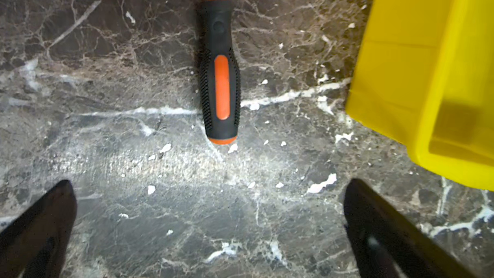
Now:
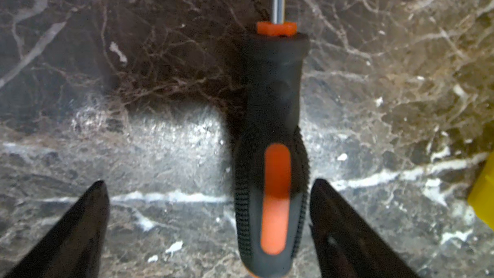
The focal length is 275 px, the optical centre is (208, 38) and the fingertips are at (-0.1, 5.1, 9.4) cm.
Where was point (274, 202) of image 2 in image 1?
[221, 86]
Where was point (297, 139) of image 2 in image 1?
[231, 54]
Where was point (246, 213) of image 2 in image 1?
[207, 95]
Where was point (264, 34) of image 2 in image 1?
out of view
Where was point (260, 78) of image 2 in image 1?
[209, 22]
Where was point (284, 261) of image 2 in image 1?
[230, 123]
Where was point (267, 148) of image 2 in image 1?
[215, 58]
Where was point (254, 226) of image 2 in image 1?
[212, 103]
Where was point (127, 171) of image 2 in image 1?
[135, 93]
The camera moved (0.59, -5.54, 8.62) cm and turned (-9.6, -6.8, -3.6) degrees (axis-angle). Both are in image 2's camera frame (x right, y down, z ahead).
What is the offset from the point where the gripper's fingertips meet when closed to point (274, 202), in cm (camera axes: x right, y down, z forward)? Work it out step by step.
Same point in image 1: (221, 86)
Lens distortion: small
With the camera's turn undone = (221, 86) rotated by (9.6, 6.8, 3.6) degrees = (252, 41)
Disparity in y = 41 - 202 = -161 px
Pixels from centre = 41 - 38 = 3 px
Depth = (focal length · move down - pixels from centre · move ahead) / disparity = (275 · (-5.54) - 3 · 8.62) / (-161) = (-1523.5 - 25.86) / (-161) = -1549.36 / (-161) = 9.6 cm
Right of the camera ≈ 2.3 cm
Down from the camera ≈ 5.4 cm
From the fingertips = (right, down, depth) - fingertips = (2.3, 5.4, 9.6) - (-0.1, 5.1, 9.4) = (2.4, 0.3, 0.2) cm
Between the fingers? maybe
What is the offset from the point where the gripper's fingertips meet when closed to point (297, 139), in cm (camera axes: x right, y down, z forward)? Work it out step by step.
Same point in image 1: (231, 54)
Lens distortion: small
With the camera's turn undone = (231, 54) rotated by (9.6, 6.8, 3.6) degrees = (265, 10)
Disparity in y = 10 - 139 = -129 px
Pixels from centre = 10 - 38 = -28 px
Depth = (focal length · move down - pixels from centre · move ahead) / disparity = (275 · (-5.54) - (-28) · 8.62) / (-129) = (-1523.5 - (-241.36)) / (-129) = -1282.14 / (-129) = 9.9 cm
Right of the camera ≈ 3.2 cm
Down from the camera ≈ 3.4 cm
From the fingertips = (right, down, depth) - fingertips = (3.2, 3.4, 9.9) - (-0.1, 5.1, 9.4) = (3.3, -1.7, 0.5) cm
Between the fingers? maybe
